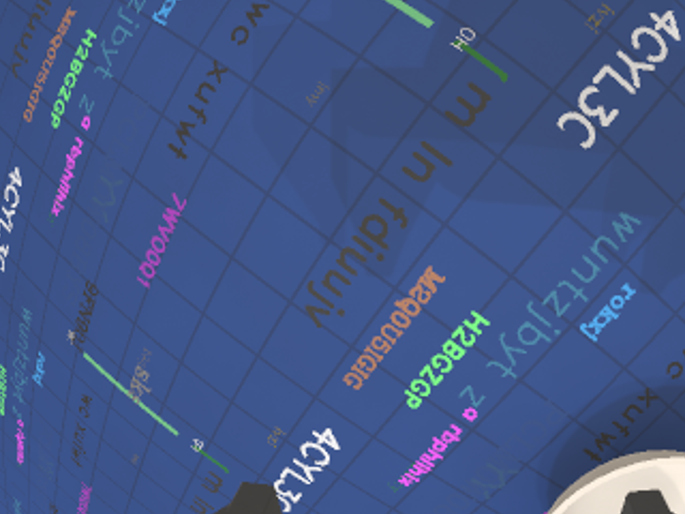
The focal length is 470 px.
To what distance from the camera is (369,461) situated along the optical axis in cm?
17.0

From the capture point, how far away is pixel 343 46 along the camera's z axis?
5.46 inches

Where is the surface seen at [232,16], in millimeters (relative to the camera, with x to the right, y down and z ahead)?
(-42, -83, 146)

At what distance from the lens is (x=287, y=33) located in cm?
14.2

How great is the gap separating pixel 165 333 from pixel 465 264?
12.2cm

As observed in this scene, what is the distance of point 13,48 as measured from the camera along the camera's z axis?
6.97 inches

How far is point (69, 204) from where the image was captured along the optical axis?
183mm

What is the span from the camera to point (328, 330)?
161 mm

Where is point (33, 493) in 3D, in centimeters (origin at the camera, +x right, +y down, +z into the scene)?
(-23.5, 15.2, 25.8)

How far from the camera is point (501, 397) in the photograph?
5.89 inches

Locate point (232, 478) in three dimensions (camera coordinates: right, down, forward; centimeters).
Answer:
(-5.4, 9.7, 19.3)

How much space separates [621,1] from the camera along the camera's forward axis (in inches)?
4.37

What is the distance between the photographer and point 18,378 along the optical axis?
0.225 m
